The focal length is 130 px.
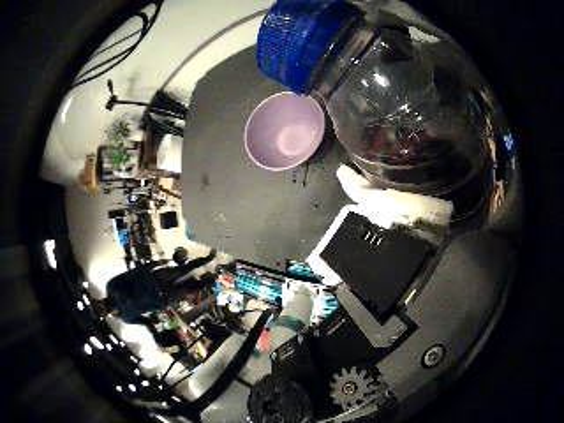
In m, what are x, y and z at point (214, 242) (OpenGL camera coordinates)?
(-0.248, -0.126, -0.476)

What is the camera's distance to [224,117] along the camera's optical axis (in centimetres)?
41.0

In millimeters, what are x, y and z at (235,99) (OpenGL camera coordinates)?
(-158, 393, -385)

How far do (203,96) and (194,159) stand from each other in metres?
0.34

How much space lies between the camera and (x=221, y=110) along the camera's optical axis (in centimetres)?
41.7

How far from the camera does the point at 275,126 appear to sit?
11.99 inches

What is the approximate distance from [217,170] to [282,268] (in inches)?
15.08

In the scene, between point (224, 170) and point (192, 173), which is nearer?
point (224, 170)

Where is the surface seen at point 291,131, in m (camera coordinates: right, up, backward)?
(0.030, 0.195, -0.308)

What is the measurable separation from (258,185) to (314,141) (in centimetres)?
18.5

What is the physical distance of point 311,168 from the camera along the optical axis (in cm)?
30.1

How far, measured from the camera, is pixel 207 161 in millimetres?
459

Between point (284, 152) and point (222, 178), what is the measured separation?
230 millimetres

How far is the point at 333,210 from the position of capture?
0.29m

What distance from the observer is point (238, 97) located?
37.8 cm

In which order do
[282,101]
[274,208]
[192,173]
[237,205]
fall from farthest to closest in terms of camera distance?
[192,173]
[237,205]
[274,208]
[282,101]

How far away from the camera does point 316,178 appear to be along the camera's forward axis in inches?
11.72

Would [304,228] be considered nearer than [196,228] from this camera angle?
Yes

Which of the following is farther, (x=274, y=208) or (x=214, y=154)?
(x=214, y=154)

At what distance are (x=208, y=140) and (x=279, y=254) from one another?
48.7 centimetres

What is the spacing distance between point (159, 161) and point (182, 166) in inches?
27.47

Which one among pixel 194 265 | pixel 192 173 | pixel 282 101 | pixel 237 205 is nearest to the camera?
pixel 282 101

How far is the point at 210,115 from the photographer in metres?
0.45
